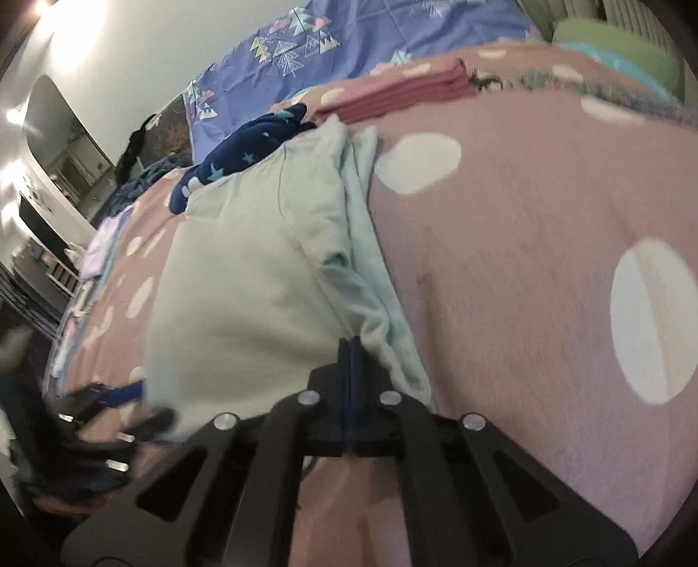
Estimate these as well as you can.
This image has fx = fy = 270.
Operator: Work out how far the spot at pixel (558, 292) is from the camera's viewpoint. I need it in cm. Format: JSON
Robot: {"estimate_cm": 8.6}
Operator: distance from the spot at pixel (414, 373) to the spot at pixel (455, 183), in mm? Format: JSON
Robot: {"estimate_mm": 112}
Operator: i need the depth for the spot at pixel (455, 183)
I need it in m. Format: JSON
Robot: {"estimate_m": 0.146}
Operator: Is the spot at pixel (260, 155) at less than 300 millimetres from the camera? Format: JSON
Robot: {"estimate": false}
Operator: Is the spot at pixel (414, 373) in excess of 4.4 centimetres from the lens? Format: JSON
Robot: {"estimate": true}
